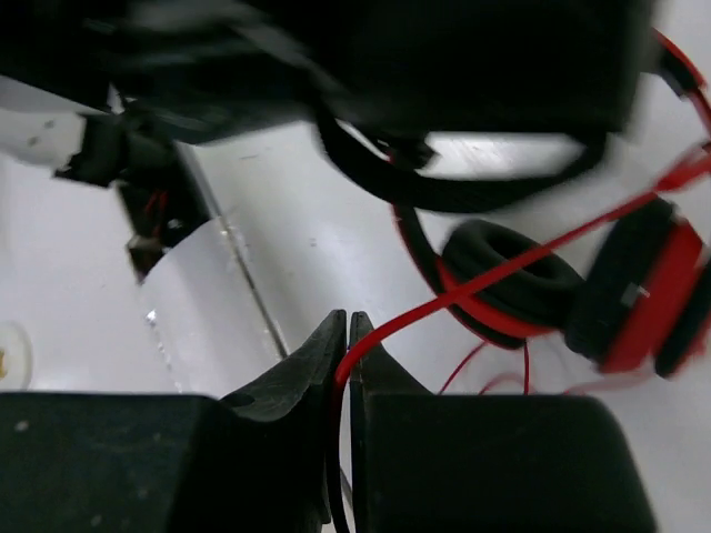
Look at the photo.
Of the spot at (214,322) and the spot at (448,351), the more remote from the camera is the spot at (214,322).
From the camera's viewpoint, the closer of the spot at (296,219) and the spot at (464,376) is the spot at (464,376).
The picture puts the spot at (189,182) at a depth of 50.5 centimeters.
